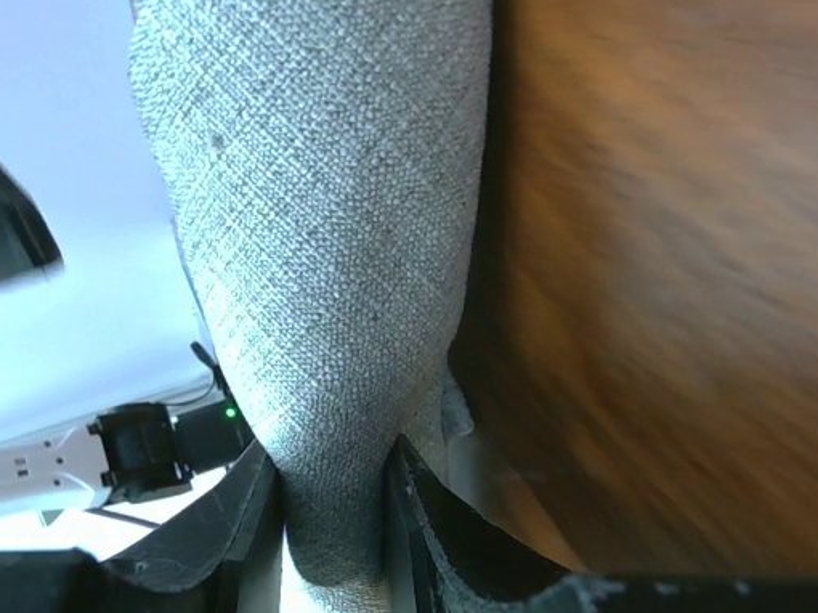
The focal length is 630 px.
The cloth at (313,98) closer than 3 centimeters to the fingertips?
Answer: nope
